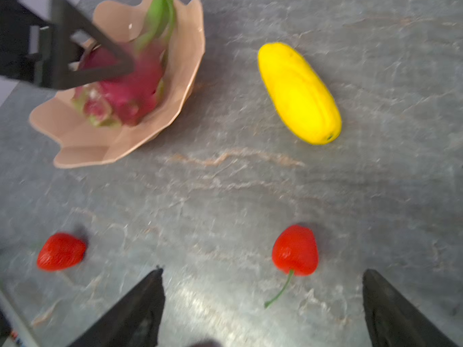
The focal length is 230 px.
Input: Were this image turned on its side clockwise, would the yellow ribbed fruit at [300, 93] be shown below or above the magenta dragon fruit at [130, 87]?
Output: below
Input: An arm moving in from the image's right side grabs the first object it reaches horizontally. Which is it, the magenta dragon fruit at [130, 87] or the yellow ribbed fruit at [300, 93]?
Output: the yellow ribbed fruit
